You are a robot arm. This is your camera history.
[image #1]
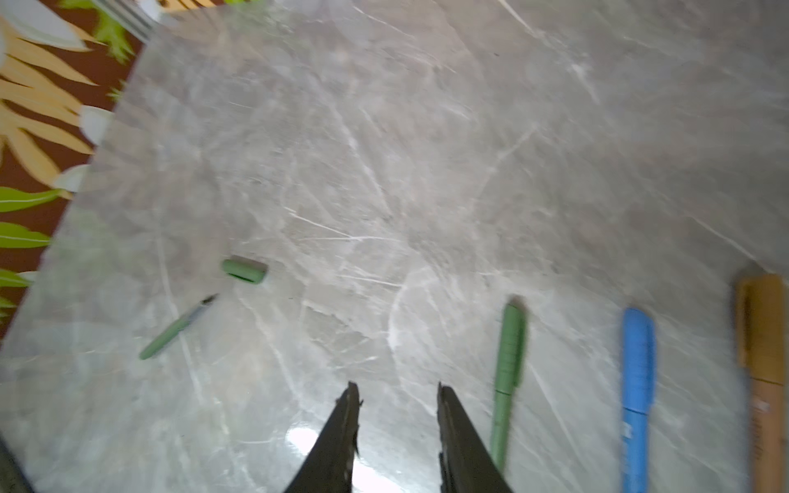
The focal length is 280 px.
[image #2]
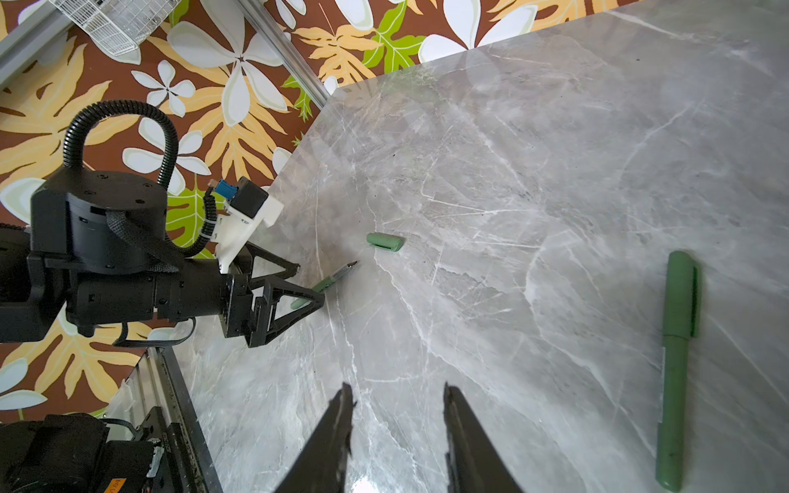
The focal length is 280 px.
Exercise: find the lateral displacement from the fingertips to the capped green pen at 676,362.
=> Right by 17.7 centimetres
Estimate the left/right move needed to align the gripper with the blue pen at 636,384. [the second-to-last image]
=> Right by 15.2 centimetres
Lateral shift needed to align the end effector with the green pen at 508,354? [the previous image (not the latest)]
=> Right by 8.4 centimetres
